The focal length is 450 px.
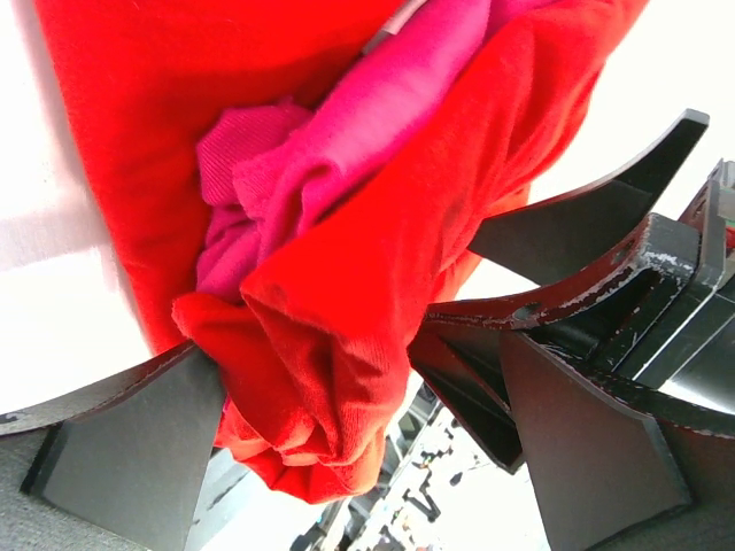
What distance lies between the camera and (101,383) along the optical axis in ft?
0.319

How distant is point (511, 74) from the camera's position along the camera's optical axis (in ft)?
0.416

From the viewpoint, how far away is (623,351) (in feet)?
0.388

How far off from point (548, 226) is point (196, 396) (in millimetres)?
189

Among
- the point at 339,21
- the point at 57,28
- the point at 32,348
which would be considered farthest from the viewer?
the point at 32,348

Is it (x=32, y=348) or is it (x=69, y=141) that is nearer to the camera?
(x=69, y=141)

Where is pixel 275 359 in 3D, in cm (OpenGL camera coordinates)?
(-2.2, -1.8, -11.5)

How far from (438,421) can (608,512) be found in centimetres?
267.8

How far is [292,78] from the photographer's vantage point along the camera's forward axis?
10.9 cm

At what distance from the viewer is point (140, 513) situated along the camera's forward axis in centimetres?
9.2

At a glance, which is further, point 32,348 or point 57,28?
point 32,348

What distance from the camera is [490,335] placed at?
0.150 meters

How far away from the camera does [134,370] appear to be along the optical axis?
0.348 feet

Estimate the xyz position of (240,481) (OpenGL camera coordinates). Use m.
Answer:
(-0.087, -0.141, -0.331)

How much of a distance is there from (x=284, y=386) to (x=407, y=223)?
5.2 centimetres

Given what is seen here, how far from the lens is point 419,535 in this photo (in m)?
2.858

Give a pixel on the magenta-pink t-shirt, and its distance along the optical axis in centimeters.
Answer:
(346, 127), 8.9 centimeters

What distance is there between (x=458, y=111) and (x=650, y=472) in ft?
0.279
